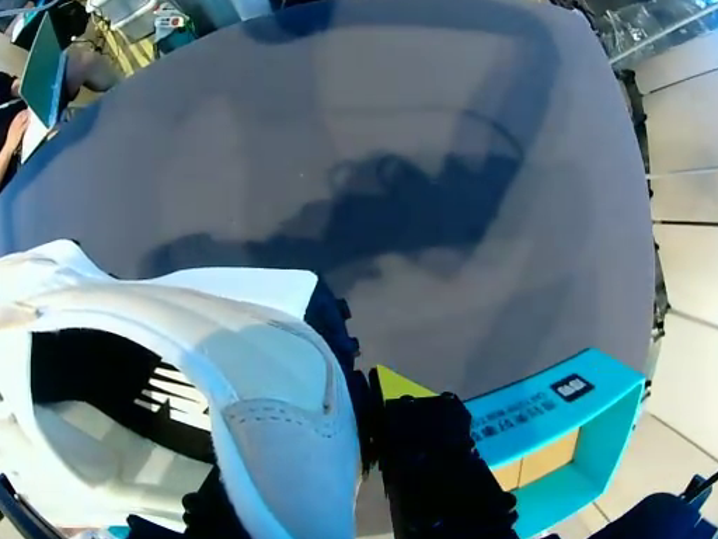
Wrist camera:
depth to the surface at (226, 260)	358 mm
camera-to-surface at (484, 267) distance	368 mm
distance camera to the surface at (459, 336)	379 mm
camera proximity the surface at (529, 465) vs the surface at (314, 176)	the surface at (314, 176)
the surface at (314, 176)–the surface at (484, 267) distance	248 mm
